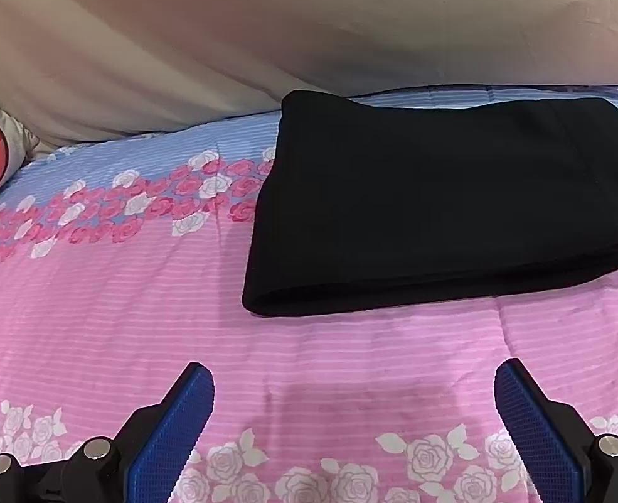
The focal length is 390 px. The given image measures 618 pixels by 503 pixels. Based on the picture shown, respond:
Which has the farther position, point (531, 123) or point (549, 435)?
point (531, 123)

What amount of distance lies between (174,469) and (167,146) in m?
0.448

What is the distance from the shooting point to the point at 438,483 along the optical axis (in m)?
0.154

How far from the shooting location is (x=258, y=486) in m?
0.168

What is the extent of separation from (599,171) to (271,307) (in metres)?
0.243

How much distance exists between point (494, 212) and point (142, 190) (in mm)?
349

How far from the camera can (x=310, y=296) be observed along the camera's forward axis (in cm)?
23.0

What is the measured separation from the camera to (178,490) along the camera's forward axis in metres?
0.170

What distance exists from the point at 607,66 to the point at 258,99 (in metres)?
0.427

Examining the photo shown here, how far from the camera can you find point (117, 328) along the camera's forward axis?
0.259 metres

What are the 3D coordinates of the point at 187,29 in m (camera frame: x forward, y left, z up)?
(0.338, 0.132, 0.227)

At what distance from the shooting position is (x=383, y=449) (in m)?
0.173

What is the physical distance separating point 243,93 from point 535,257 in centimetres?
36.9

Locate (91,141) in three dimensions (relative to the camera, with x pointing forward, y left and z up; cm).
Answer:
(51.4, 34.2, 16.8)

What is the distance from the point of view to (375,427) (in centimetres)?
18.3

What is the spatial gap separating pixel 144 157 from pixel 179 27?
0.176 metres

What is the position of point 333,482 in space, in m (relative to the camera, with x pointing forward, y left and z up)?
(0.165, -0.009, -0.113)

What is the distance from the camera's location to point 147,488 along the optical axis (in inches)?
2.69

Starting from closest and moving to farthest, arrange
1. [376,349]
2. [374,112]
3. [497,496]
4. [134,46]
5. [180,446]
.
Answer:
[180,446], [497,496], [376,349], [374,112], [134,46]

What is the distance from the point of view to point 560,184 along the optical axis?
212 mm

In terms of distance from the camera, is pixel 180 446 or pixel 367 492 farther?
pixel 367 492

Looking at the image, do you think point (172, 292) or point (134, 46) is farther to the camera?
point (134, 46)

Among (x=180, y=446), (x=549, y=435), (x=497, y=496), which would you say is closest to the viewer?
(x=549, y=435)
